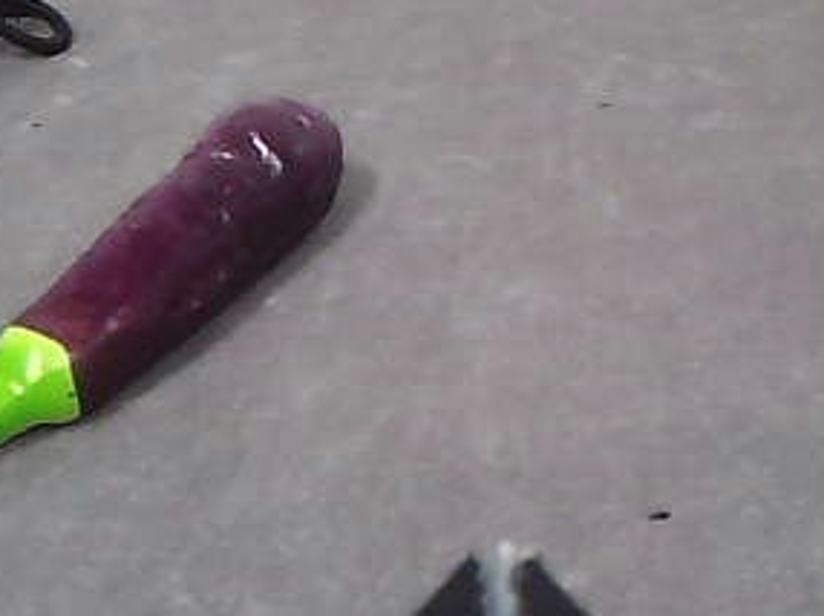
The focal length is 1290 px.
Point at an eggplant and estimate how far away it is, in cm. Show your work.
Pixel: (260, 179)
Edges: (101, 237), (192, 329)
Span in the image = √((192 − 101)² + (329 − 237)²) = 129 px
Real span ≈ 3.6 cm
Depth = focal length × real span / span in the image = 1290 × 3.6 / 129 = 36.0 cm
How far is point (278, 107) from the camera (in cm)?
42.1
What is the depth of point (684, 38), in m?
0.570
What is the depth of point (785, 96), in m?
0.515
